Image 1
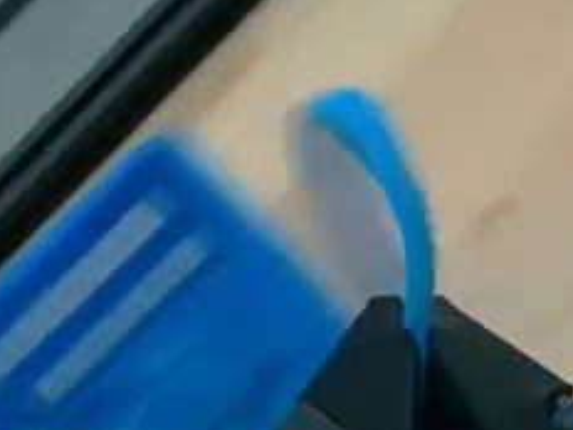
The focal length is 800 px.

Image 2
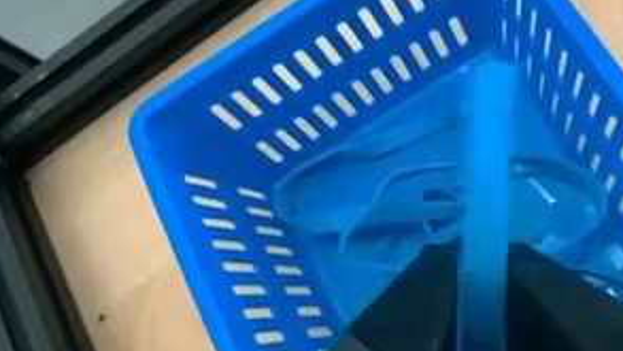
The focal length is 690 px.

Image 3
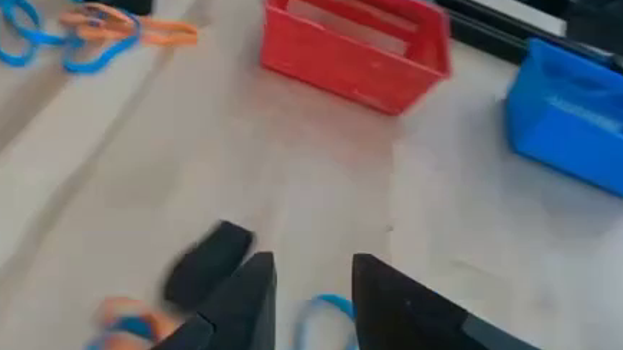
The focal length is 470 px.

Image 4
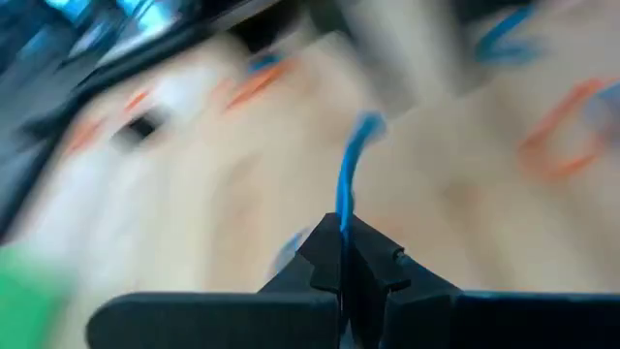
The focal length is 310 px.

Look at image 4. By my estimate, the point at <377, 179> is 228 millimetres from the camera.
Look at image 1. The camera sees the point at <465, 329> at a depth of 92 millimetres.
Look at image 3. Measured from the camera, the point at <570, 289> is 343 millimetres away.
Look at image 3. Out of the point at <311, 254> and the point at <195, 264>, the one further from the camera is the point at <311, 254>.
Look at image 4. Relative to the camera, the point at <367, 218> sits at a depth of 213 millimetres.
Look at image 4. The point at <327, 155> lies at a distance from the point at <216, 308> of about 229 millimetres.
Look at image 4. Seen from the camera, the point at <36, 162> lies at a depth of 454 millimetres.
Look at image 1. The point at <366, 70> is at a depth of 279 millimetres.
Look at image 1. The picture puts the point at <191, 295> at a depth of 269 millimetres.
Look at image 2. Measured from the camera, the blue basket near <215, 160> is 210 millimetres away.
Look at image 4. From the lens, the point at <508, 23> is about 264 millimetres away.
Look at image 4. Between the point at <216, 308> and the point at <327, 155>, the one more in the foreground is the point at <216, 308>.
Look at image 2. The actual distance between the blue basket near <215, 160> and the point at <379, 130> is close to 53 millimetres.
